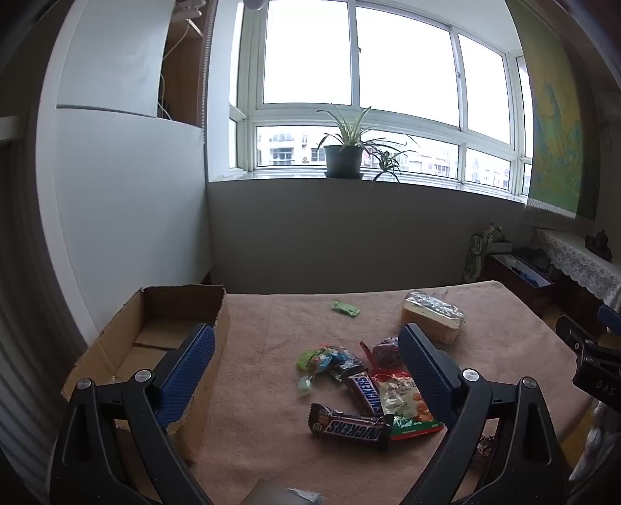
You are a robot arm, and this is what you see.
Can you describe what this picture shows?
Two robot grippers reach over a cloth-covered surface with packaged snacks and an open cardboard box, in a room with a wide window.
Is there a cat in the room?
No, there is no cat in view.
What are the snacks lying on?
A pinkish cloth
Is point (269, 163) more distant from the camera than 1000 millimeters?
yes
I'd like the distance from the camera to the potted plant at (343, 155).
around 778 millimeters
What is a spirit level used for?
It is used to check whether a surface is level or upright.
Order the pink cloth-covered table at (271, 334) and the small green packet at (345, 309) by distance to the camera: which is closest?
the pink cloth-covered table
Tell me the distance from the viewpoint to point (417, 397).
around 216 millimeters
